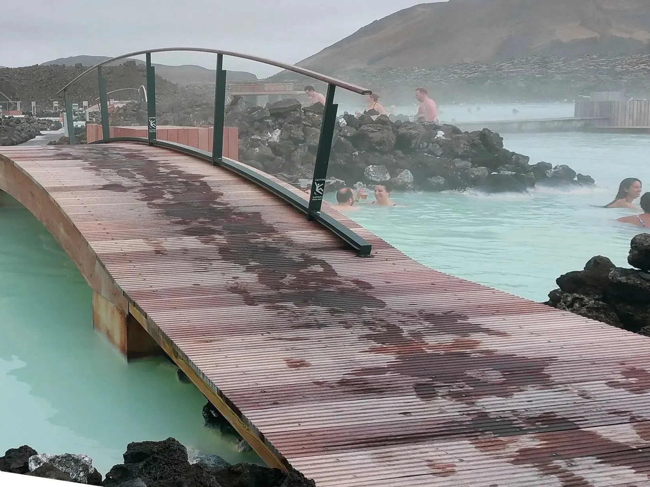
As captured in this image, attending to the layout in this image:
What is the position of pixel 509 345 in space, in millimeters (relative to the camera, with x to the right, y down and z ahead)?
(569, 315, 2405)

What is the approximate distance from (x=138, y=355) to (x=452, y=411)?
5.58ft

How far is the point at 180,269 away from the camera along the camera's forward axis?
10.0 feet

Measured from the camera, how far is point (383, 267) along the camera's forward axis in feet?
10.8

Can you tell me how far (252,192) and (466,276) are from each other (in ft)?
11.1

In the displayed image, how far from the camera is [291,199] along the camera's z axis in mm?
4133

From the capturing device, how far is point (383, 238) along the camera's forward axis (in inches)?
355

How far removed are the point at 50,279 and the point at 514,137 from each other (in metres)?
22.8

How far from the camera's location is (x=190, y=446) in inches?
101

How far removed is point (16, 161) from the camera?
5013 millimetres

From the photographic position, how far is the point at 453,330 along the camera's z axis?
2.53 metres

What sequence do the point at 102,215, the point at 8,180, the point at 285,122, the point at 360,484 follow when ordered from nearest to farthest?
the point at 360,484
the point at 102,215
the point at 8,180
the point at 285,122

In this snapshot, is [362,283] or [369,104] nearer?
[362,283]

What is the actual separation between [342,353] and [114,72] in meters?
6.68

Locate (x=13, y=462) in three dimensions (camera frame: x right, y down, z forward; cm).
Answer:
(-83, 58, 202)

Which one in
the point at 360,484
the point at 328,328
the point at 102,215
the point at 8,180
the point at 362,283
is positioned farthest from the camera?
the point at 8,180

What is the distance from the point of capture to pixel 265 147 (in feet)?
37.3

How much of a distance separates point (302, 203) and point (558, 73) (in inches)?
1697

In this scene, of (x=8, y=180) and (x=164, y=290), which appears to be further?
(x=8, y=180)

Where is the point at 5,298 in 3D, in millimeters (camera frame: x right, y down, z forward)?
(-1934, 334, 4595)

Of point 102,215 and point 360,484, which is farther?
point 102,215

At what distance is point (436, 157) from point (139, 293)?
1003 centimetres

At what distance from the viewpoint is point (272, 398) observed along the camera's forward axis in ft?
6.41
